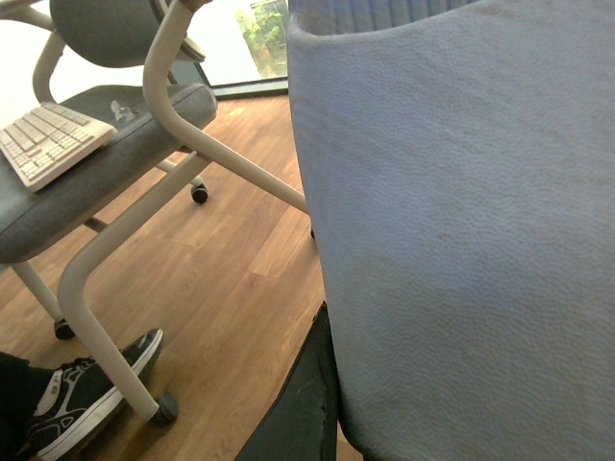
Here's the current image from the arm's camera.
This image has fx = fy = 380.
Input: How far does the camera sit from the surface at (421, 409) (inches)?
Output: 2.5
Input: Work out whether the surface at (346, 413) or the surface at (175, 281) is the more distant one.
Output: surface at (175, 281)
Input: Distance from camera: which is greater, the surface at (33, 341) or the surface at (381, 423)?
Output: surface at (33, 341)
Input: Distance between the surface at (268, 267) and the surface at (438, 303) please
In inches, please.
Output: 33.8
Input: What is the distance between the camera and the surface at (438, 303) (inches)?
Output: 2.4
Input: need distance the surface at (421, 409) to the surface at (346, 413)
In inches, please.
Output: 0.5
